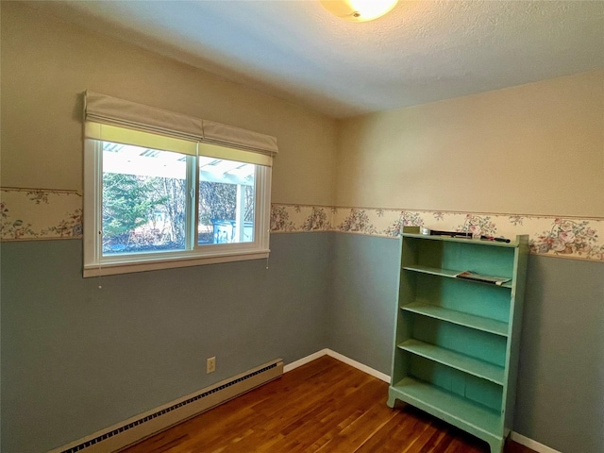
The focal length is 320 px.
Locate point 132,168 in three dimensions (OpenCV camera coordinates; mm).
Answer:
(-992, -340, 1898)

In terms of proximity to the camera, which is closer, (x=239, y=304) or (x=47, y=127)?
(x=47, y=127)

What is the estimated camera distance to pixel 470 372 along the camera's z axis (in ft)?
6.81

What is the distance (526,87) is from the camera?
6.73ft

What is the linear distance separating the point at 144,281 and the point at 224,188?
82 centimetres

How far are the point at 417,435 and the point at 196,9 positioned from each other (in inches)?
107

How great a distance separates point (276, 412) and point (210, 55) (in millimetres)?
2349

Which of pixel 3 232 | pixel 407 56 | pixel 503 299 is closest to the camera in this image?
pixel 3 232

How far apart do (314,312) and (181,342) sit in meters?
1.29

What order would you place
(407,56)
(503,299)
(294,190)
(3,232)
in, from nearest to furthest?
1. (3,232)
2. (407,56)
3. (503,299)
4. (294,190)

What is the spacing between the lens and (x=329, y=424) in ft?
7.17

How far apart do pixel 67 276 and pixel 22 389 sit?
1.88 ft

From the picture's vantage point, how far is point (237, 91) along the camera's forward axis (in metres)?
2.29

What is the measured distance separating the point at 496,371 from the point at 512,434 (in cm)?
47

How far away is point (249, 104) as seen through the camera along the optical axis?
2373mm

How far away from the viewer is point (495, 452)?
190 cm

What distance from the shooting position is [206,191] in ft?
7.34

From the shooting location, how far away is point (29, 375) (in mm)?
1601

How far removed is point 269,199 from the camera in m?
2.56

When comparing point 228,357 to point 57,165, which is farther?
point 228,357

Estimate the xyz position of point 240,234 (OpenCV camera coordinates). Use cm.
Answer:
(-47, 6, 249)

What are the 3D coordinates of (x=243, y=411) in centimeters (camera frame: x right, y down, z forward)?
(-41, 129, 227)

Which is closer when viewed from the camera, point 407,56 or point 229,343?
point 407,56
